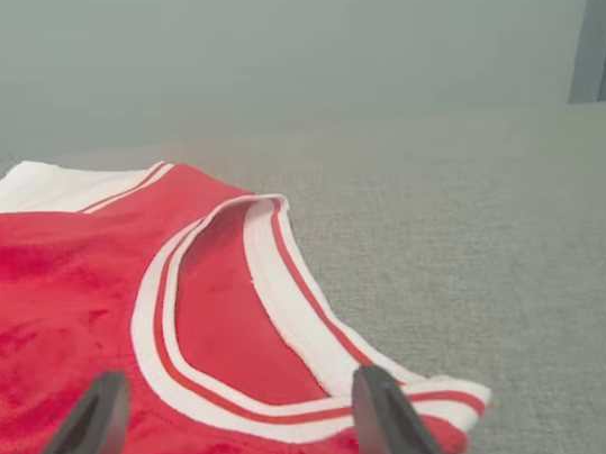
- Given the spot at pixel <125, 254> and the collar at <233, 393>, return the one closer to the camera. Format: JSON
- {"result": "collar at <233, 393>"}
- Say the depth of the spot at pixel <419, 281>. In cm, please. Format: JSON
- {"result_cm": 21.1}
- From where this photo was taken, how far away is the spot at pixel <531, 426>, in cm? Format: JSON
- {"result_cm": 15.3}
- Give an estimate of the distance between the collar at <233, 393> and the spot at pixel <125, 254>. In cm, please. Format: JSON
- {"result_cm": 9.5}
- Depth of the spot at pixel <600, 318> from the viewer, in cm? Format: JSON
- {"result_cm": 18.8}
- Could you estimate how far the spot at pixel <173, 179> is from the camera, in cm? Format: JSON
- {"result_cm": 28.4}
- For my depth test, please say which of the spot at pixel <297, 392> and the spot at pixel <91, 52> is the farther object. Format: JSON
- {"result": "spot at pixel <91, 52>"}
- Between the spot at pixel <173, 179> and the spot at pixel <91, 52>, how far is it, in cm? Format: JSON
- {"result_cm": 42.4}
